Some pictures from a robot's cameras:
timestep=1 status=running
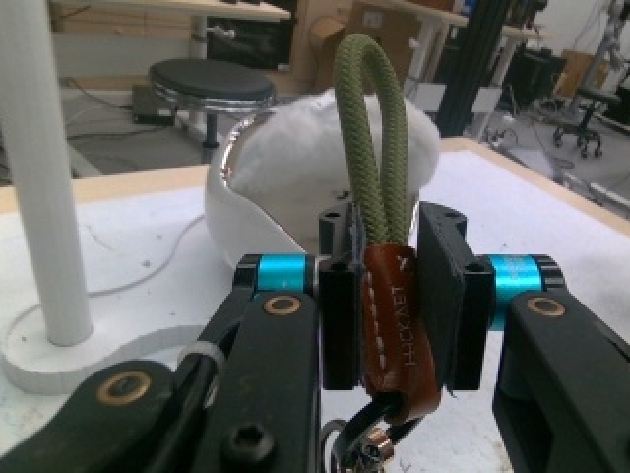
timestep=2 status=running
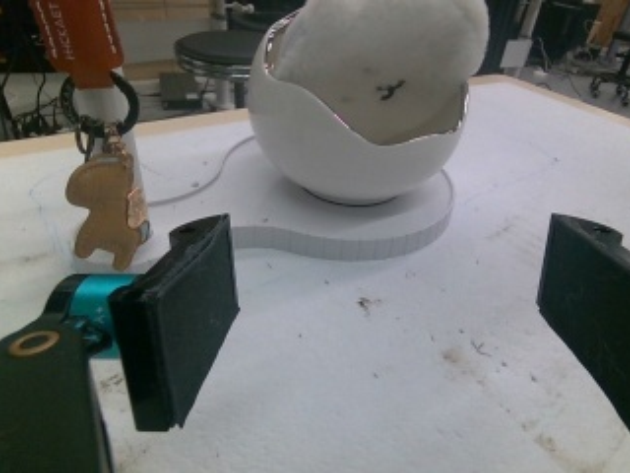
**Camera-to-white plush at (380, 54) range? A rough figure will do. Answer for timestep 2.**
234 mm

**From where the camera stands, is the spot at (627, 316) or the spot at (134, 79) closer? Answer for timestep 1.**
the spot at (627, 316)

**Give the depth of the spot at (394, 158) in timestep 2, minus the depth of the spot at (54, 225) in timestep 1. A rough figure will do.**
34 mm

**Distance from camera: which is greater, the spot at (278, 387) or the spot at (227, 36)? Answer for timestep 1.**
the spot at (227, 36)

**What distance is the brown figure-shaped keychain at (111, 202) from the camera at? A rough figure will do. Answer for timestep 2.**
207 mm

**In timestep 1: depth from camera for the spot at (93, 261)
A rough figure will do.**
303 mm

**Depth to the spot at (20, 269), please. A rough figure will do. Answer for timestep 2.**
231 mm

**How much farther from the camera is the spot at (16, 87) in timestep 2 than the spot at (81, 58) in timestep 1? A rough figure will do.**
481 mm

